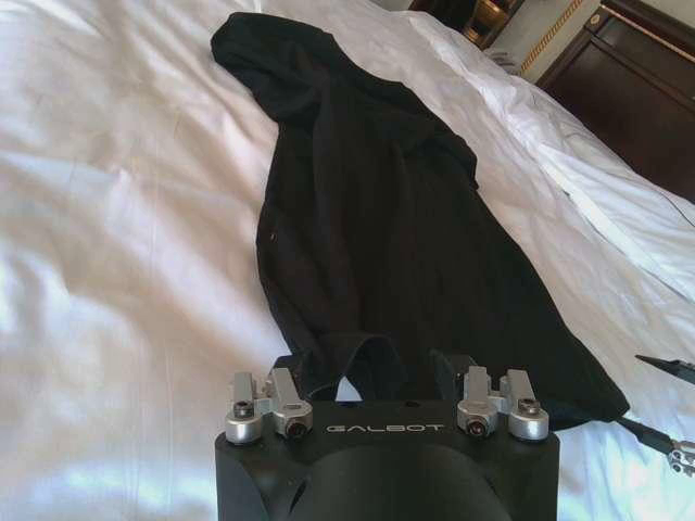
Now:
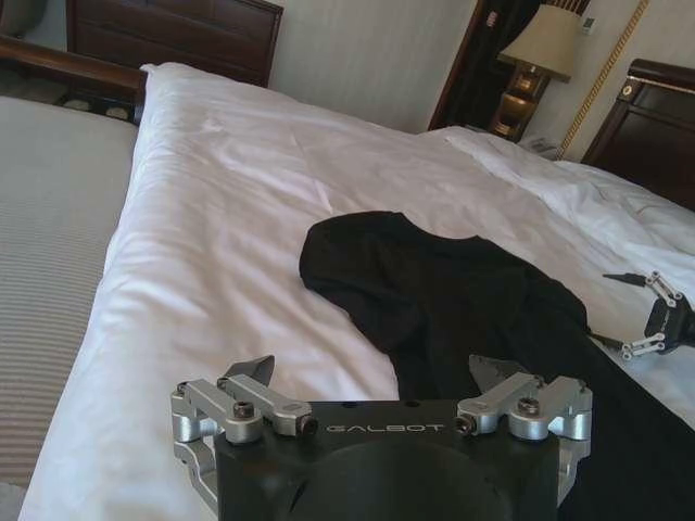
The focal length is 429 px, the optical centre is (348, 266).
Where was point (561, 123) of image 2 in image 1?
[528, 42]
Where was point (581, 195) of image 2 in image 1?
[517, 98]
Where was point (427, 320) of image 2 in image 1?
[322, 104]
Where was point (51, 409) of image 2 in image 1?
out of view
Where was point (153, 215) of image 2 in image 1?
out of view
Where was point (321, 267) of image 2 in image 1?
[235, 46]
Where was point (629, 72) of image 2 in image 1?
[602, 1]
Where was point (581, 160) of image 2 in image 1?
[535, 82]
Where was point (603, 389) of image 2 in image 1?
[465, 211]
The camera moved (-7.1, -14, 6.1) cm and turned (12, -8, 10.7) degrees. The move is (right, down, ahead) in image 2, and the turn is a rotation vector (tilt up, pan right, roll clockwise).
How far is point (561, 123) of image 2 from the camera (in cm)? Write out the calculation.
Same point in image 1: (528, 42)
Lens distortion: small
With the camera's turn undone = (528, 42) rotated by (-12, 8, -10.7) degrees = (546, 103)
Shift in y = 103 - 123 = -20 px
Pixels from centre = 103 - 266 = -163 px
Depth = (focal length * move down - pixels from centre * move ahead) / shift = (429 * (-14) - (-163) * 6.1) / (-20) = (-6006 - (-994.3)) / (-20) = -5011.7 / (-20) = 250.6 cm
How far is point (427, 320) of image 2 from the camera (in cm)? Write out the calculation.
Same point in image 1: (322, 104)
Lens distortion: small
With the camera's turn undone = (322, 104) rotated by (-12, 8, -10.7) degrees = (362, 202)
Shift in y = 202 - 320 = -118 px
Pixels from centre = 202 - 266 = -64 px
Depth = (focal length * move down - pixels from centre * move ahead) / shift = (429 * (-14) - (-64) * 6.1) / (-118) = (-6006 - (-390.4)) / (-118) = -5615.6 / (-118) = 47.6 cm
